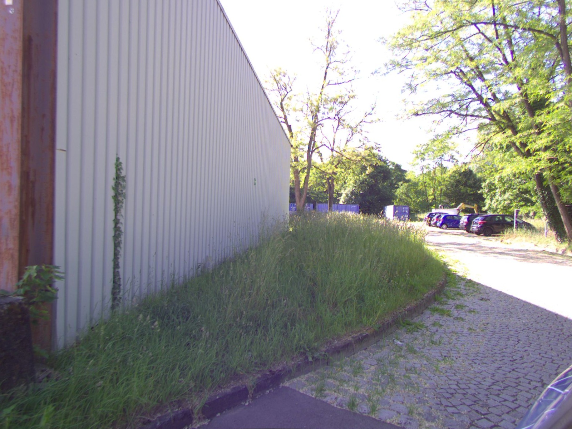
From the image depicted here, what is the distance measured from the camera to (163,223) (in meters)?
5.00

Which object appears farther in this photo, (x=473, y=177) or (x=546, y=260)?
(x=473, y=177)

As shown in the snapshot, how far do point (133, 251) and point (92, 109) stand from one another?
65.7 inches

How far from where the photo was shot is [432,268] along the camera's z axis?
26.8ft

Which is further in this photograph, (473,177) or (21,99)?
(473,177)

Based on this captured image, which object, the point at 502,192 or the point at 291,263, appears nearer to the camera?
the point at 291,263

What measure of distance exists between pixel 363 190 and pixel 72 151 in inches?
2841

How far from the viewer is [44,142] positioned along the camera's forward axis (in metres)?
3.01

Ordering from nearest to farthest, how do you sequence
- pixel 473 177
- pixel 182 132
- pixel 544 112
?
pixel 182 132 < pixel 544 112 < pixel 473 177

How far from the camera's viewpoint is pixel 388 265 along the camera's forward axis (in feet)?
21.2

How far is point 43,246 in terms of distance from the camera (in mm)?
3021

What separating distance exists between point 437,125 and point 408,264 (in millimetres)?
19863

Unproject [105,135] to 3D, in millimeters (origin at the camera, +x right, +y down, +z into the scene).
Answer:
(-1906, -806, 3678)

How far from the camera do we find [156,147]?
468cm

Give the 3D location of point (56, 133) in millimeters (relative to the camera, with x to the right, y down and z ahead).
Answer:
(-1994, -680, 3008)

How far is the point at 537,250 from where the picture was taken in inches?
626

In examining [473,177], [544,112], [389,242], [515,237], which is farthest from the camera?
[473,177]

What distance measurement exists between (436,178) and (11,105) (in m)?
77.4

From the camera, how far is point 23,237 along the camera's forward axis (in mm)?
2852

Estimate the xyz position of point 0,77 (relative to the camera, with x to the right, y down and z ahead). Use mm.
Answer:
(-2236, -1032, 2695)

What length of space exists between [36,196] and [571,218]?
23.1 meters

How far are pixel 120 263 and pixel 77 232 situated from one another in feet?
2.53

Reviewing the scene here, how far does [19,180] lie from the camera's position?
276 cm
